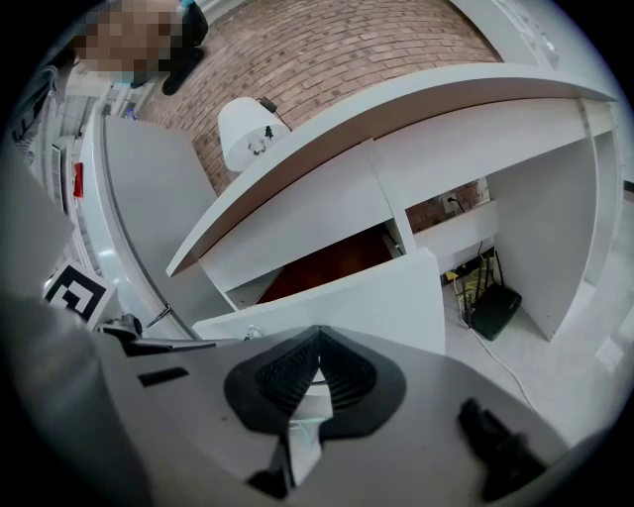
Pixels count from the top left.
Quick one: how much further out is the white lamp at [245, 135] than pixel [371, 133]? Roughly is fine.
approximately 7 inches
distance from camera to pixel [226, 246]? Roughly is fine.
approximately 8 inches
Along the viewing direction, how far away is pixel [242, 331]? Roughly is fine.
approximately 5 inches
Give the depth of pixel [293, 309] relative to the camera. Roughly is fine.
approximately 4 inches
